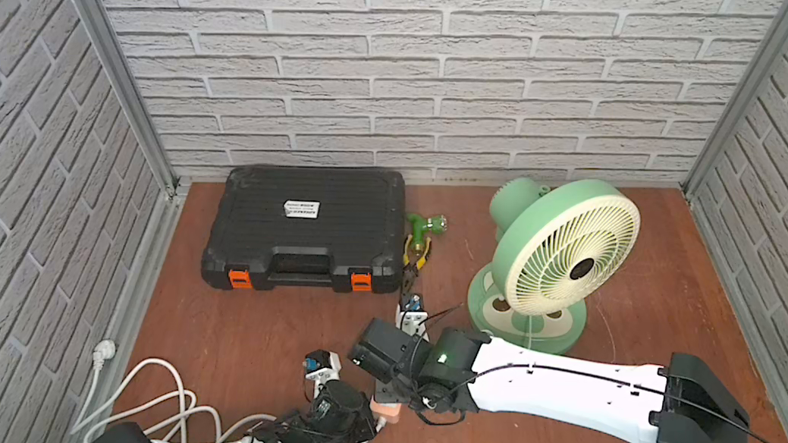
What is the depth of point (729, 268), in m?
1.144
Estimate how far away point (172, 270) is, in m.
1.082
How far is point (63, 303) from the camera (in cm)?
89.2
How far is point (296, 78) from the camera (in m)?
1.062
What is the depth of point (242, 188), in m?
1.116
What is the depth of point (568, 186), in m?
0.778
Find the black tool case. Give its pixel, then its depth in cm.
(316, 227), 105.9 cm
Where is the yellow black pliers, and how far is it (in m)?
(411, 268), 1.071 m
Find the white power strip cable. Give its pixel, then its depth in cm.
(102, 352), 98.7 cm
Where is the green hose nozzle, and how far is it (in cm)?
(436, 225), 111.7 cm
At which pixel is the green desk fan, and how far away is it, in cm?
(554, 252), 76.9 cm
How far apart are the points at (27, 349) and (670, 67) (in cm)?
119.1
